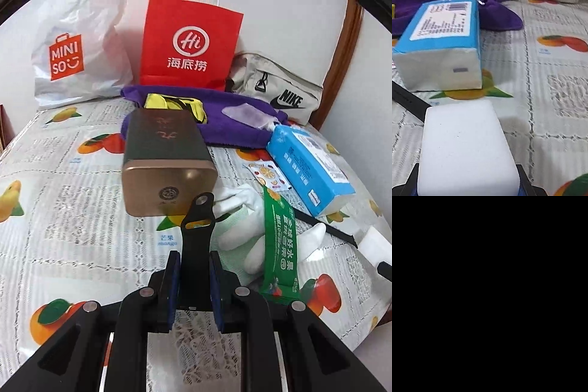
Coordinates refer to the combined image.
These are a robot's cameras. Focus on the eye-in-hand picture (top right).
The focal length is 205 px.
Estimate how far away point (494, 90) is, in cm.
22.1
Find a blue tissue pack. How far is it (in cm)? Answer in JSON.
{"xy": [441, 44], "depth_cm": 19.0}
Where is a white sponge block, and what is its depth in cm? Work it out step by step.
Pixel: (464, 157)
Edges: (419, 164), (512, 155)
Size in the image = √((512 - 419)² + (164 - 155)²) = 93 px
Physical size ≈ 4.9 cm
Distance from the camera = focal length × physical size / size in the image = 205 × 4.9 / 93 = 10.8 cm
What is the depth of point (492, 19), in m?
0.31
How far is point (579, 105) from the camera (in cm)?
19.4
